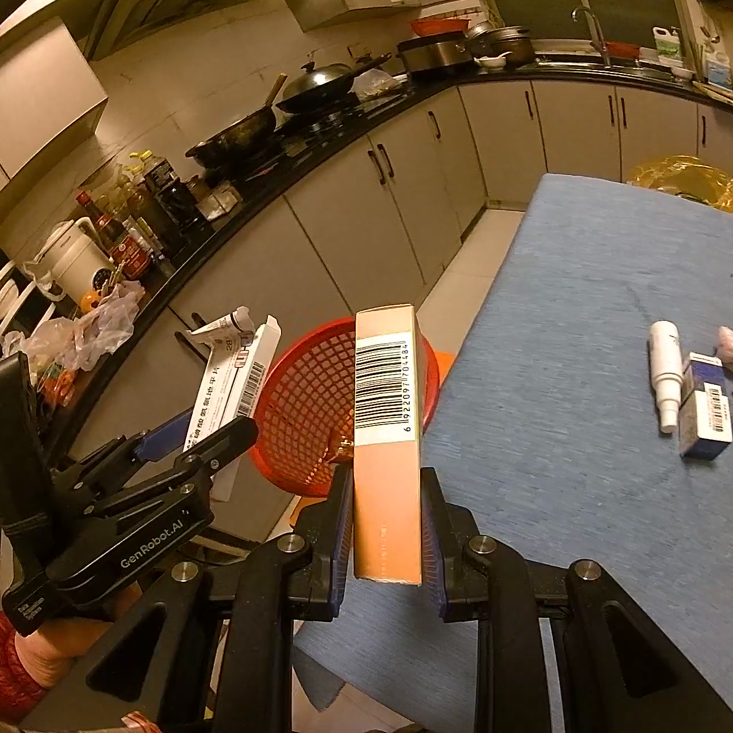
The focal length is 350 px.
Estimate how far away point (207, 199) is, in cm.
68.4
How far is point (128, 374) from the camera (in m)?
0.590
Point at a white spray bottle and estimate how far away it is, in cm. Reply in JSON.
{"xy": [666, 374], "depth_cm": 20.7}
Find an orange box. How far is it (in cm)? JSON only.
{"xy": [387, 443], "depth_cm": 11.5}
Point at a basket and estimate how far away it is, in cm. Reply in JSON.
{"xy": [308, 402], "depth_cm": 43.9}
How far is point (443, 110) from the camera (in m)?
1.123
